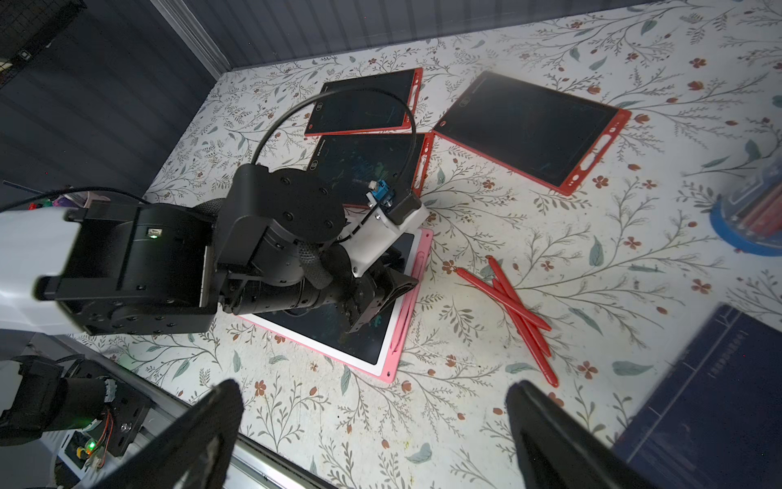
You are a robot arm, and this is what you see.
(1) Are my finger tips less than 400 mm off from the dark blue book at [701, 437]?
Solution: yep
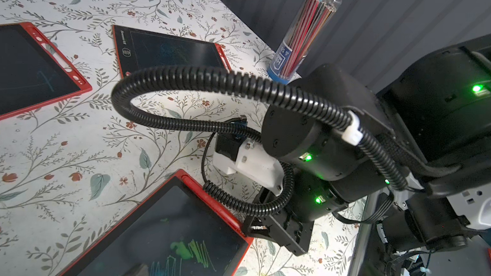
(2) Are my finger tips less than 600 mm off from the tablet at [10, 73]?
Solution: yep
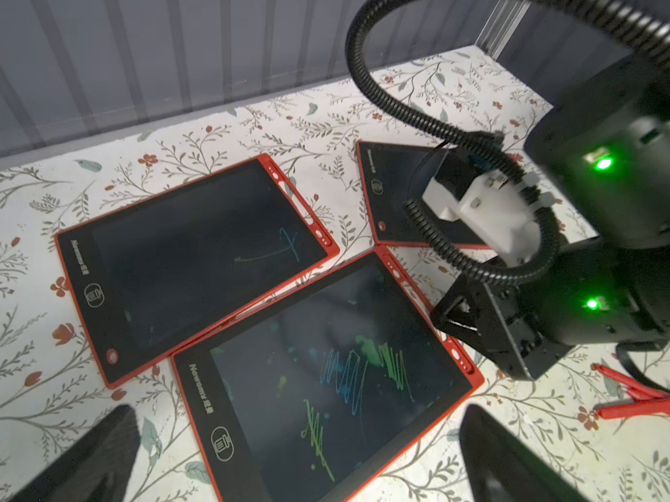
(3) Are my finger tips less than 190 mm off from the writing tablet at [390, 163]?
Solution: nope
